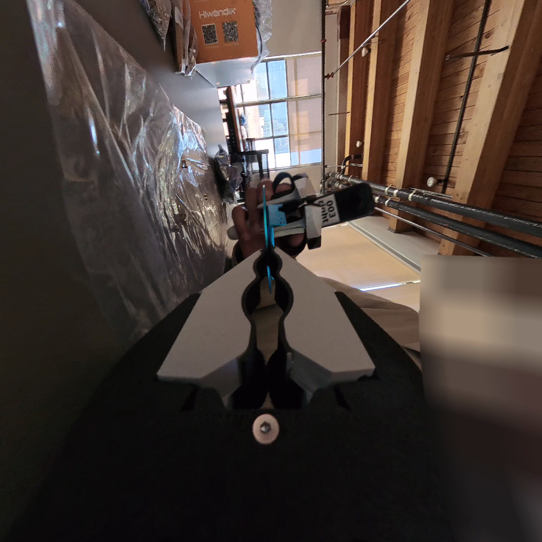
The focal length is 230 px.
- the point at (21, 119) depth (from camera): 6 cm.
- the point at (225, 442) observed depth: 5 cm.
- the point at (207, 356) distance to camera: 7 cm.
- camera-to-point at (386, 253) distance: 341 cm.
